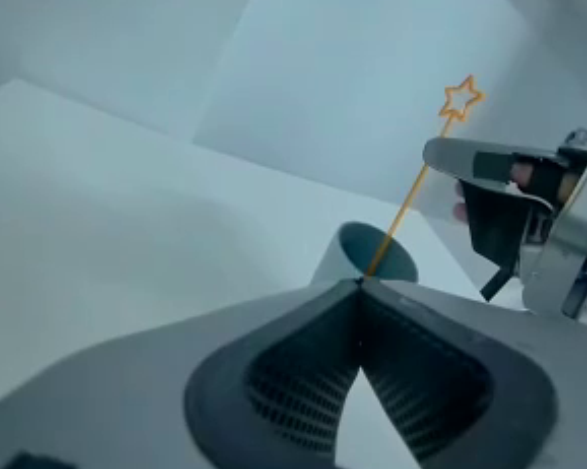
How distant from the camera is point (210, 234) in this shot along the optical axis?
0.369m

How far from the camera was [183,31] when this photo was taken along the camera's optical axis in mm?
353

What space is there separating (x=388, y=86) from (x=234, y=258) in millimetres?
524

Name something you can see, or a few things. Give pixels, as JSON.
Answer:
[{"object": "cup", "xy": [350, 248]}]

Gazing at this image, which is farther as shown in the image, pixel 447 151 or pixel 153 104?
pixel 153 104

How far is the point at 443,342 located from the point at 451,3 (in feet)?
2.415

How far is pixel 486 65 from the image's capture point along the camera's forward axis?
0.599 meters

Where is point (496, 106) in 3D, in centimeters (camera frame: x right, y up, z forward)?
(57.4, 33.5, 69.1)

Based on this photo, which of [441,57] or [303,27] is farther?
[441,57]

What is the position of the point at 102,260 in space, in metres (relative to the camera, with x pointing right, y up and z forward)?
(-0.176, -0.032, 0.281)

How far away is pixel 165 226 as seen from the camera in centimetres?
34.6

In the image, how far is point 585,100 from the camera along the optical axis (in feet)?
2.356

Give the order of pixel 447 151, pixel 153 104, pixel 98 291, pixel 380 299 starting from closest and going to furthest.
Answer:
pixel 380 299 → pixel 447 151 → pixel 98 291 → pixel 153 104

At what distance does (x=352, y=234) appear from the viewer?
0.932 feet

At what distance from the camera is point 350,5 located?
479 mm

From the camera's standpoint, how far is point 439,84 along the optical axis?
0.624 m

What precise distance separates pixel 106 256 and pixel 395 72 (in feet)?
2.086

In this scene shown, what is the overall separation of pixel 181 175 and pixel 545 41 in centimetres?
96.9
